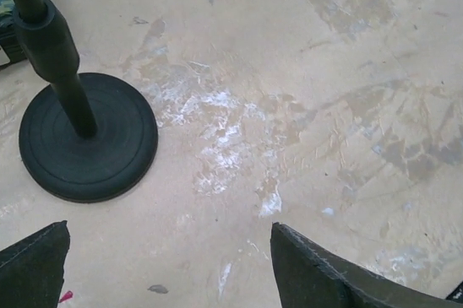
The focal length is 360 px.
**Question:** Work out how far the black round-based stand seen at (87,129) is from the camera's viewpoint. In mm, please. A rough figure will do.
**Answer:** roughly 270mm

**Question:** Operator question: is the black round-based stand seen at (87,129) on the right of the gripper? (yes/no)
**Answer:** no

